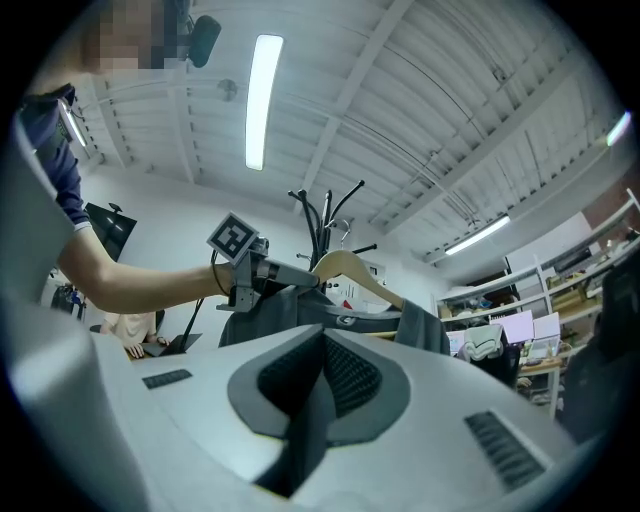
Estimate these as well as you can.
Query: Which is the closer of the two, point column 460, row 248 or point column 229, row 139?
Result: point column 229, row 139
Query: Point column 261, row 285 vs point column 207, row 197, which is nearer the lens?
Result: point column 261, row 285
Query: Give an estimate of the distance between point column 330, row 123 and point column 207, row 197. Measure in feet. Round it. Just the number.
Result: 6
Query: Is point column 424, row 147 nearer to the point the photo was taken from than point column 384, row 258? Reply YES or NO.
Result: YES
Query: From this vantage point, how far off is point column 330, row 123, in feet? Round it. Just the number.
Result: 3
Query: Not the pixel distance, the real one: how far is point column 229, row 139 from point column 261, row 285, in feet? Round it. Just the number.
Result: 7
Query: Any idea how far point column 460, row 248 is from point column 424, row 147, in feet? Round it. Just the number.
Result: 5
